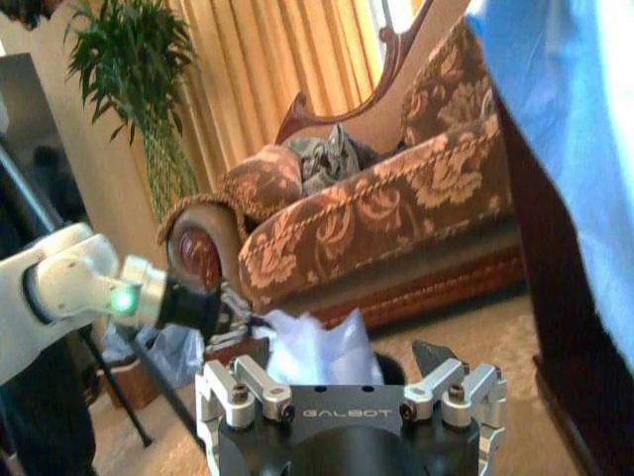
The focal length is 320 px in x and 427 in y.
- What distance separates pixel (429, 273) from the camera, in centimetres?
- about 107.4cm
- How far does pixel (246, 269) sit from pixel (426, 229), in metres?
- about 0.628m
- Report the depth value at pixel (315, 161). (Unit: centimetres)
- about 169.2cm
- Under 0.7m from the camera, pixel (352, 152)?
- no
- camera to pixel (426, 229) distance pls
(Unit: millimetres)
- about 963mm
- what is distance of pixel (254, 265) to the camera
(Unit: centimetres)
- about 115.3cm
